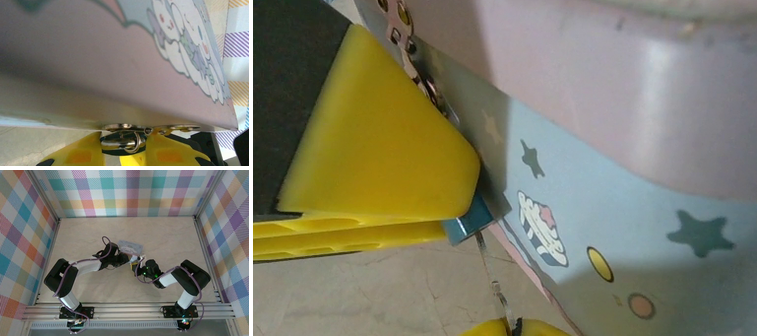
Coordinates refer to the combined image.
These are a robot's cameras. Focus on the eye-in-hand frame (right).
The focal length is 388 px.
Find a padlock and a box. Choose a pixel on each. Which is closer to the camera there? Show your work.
Padlock: at (472, 218), depth ≈ 9.2 cm
Box: at (640, 206), depth ≈ 4.9 cm
Depths: 4.9 < 9.2
Closer: box
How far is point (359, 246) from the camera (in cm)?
10.7
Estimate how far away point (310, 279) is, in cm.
22.4
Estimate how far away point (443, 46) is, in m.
0.071
